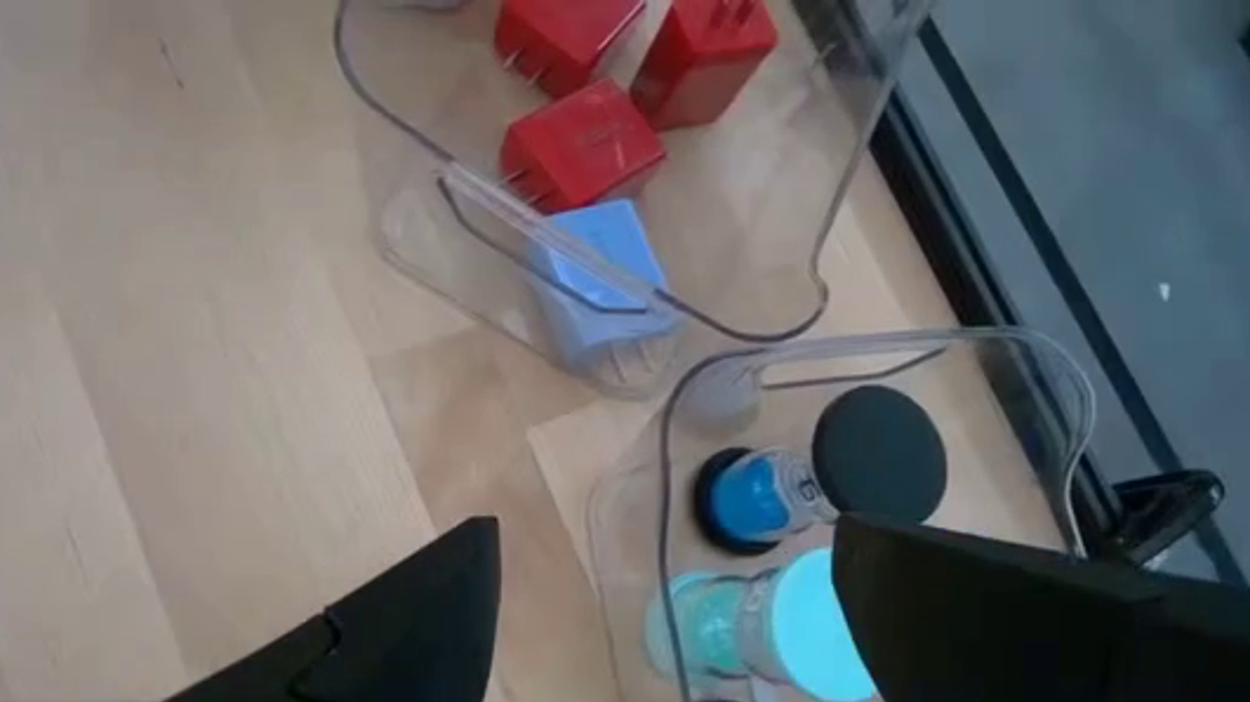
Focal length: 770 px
the red block at (584, 151) width: 1.8 in.
